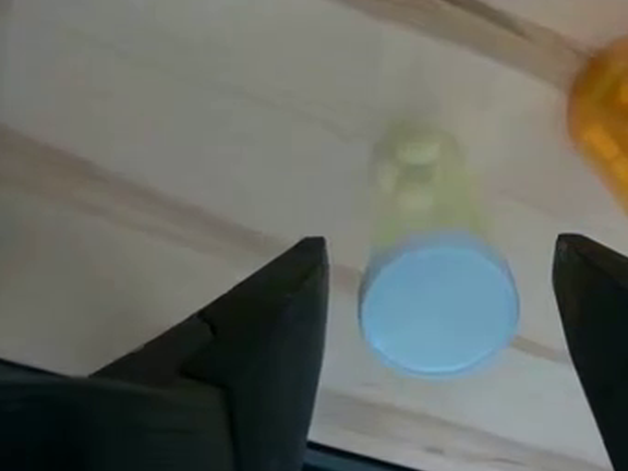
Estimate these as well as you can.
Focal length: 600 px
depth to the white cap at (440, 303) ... 94 mm
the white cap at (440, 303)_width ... 25 mm
